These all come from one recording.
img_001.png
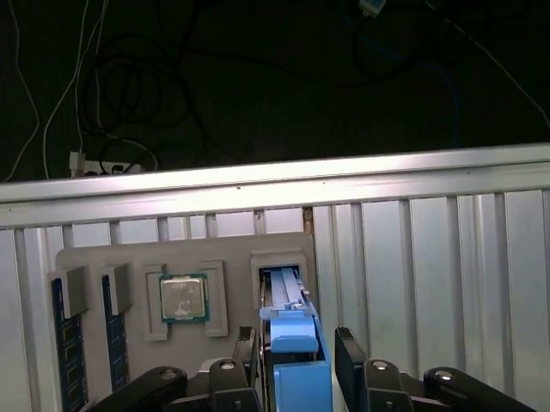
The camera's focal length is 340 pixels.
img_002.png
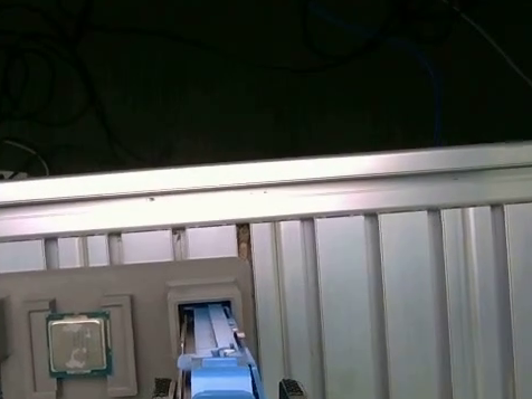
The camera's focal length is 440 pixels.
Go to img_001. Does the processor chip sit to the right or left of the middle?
Left

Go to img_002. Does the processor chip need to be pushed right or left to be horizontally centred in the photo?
Right

